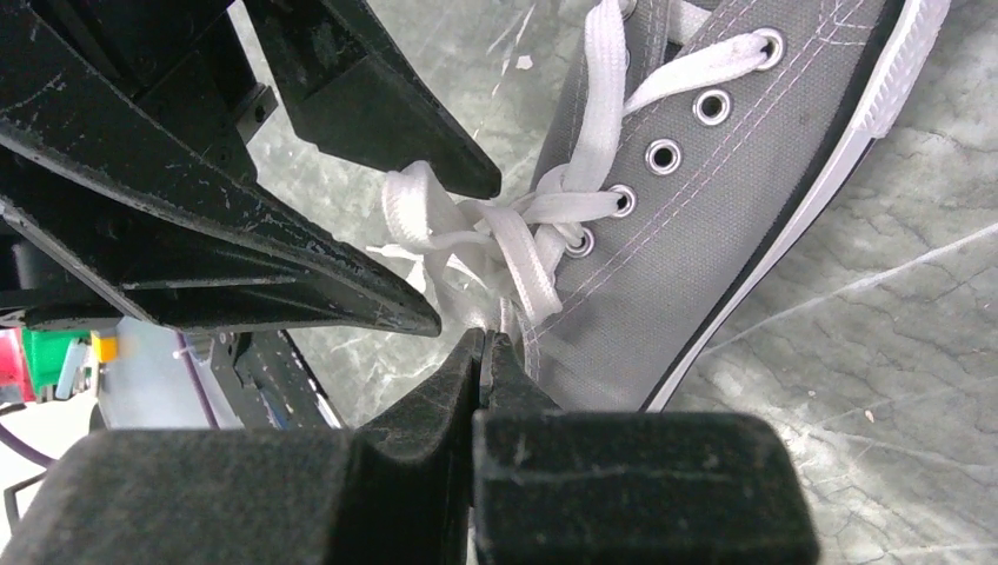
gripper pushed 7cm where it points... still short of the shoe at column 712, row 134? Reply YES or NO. NO
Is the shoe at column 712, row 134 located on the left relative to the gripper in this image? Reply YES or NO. NO
